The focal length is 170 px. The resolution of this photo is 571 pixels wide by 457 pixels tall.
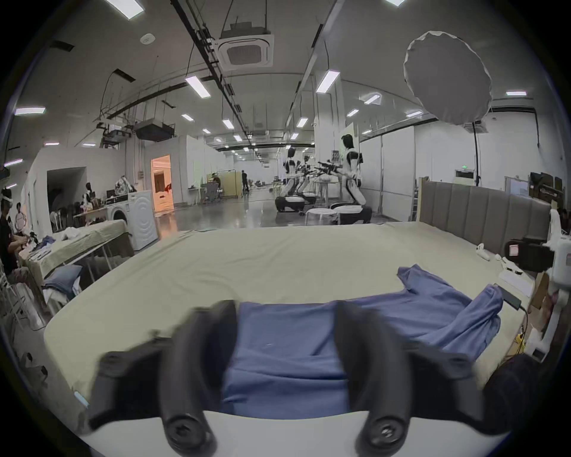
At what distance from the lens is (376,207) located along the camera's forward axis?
3.572 m

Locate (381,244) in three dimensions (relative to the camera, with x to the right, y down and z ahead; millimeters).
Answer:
(477, 77, 760)

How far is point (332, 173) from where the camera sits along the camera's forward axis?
281.9 cm

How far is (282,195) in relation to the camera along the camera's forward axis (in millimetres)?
4148

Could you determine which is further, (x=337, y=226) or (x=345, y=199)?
(x=345, y=199)

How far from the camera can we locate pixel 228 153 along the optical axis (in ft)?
25.207

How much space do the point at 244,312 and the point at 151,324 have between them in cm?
24.7

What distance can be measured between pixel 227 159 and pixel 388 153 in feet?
23.668

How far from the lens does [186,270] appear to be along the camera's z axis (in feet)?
1.849

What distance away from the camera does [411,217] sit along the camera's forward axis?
8.028 ft

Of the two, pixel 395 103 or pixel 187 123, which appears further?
pixel 187 123

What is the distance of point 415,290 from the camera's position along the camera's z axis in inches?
14.73

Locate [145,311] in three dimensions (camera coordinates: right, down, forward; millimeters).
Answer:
(-383, 225, 322)

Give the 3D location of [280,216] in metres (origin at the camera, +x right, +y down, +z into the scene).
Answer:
(-0.112, -0.302, 3.874)

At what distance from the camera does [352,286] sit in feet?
1.499

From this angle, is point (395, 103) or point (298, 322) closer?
point (298, 322)

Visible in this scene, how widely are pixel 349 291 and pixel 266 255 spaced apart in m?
0.373

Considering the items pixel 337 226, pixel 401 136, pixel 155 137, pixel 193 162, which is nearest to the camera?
pixel 337 226

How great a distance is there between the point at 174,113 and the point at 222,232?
9.681 metres

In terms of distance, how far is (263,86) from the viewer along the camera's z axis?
5.607 m

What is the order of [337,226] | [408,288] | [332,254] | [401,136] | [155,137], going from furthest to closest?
[155,137] → [401,136] → [337,226] → [332,254] → [408,288]

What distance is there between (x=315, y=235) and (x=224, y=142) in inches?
345.50

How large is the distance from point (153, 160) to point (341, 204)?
8.121 m
